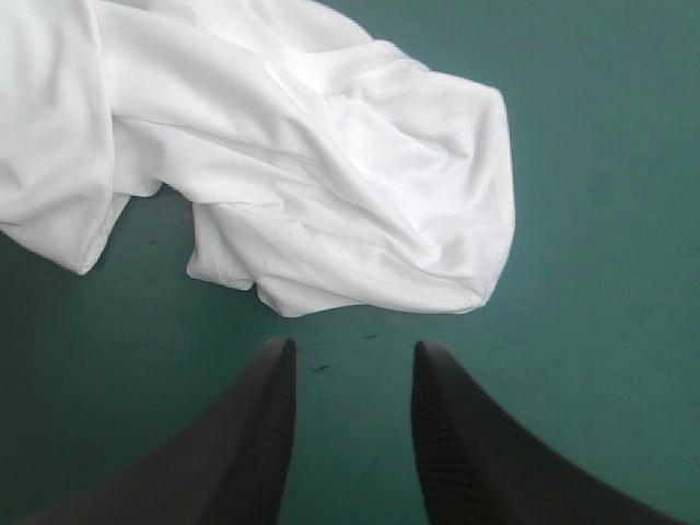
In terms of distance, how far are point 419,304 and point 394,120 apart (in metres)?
0.103

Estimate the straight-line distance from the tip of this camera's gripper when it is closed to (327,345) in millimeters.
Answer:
181

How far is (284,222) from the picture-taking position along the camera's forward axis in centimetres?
28.8

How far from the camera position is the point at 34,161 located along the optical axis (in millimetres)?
261

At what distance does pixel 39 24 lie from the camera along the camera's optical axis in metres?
0.264

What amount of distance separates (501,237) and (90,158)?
0.726ft

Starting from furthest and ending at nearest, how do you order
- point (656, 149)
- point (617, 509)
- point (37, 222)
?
point (656, 149)
point (37, 222)
point (617, 509)

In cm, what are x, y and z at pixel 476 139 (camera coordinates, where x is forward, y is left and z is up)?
(31.6, -7.4, 5.7)

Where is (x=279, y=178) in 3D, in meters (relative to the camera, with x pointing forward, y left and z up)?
(0.283, 0.036, 0.031)

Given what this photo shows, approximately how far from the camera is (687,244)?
34.5 cm

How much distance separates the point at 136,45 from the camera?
26.9 cm

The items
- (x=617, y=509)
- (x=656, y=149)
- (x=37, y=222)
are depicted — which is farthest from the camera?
(x=656, y=149)

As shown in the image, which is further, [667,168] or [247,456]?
[667,168]

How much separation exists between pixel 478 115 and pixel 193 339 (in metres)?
0.202

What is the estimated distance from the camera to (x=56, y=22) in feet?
0.866

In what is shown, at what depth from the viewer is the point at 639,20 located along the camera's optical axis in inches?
13.36

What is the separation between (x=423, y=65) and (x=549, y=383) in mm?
203

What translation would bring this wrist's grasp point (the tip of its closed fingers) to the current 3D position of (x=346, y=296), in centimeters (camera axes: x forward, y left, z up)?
(17.1, 0.3, 0.0)

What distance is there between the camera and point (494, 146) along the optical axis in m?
0.317

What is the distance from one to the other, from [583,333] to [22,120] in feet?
1.075

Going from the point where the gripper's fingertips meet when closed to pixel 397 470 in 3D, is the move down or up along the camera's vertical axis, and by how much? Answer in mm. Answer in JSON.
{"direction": "down", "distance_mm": 100}

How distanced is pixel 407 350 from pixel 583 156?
0.522ft

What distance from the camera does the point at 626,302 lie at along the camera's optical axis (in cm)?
33.7

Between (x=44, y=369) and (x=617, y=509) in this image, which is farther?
(x=44, y=369)

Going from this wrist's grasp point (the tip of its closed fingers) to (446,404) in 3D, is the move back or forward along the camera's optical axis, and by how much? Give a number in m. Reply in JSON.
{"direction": "back", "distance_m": 0.032}

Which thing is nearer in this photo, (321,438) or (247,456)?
(247,456)

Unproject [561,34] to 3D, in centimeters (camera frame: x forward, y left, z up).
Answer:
(32.9, -12.8, 12.3)
